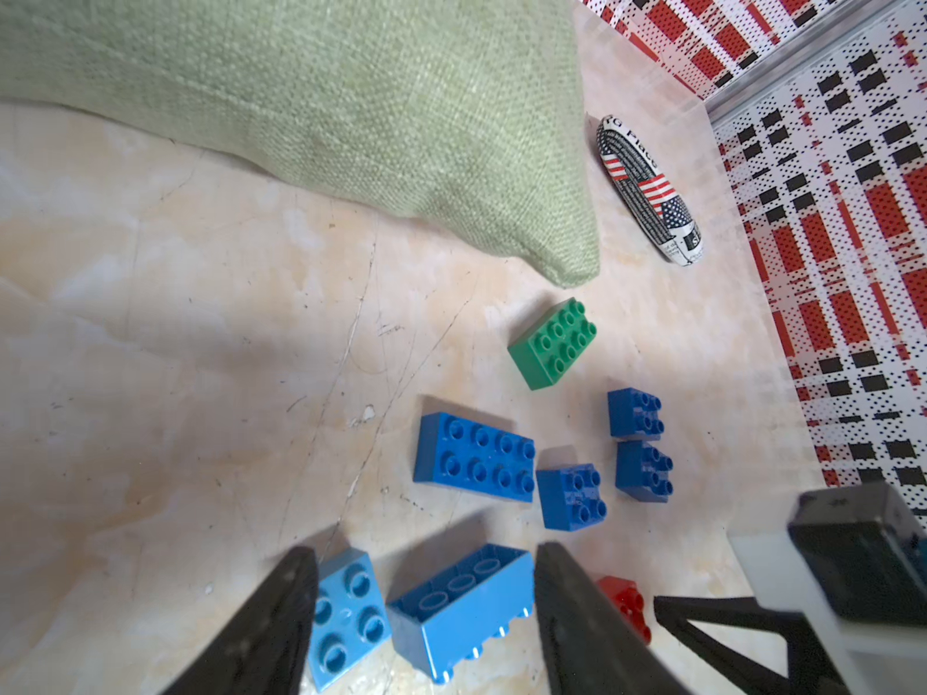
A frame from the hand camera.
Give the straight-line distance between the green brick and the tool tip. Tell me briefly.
roughly 17.5 cm
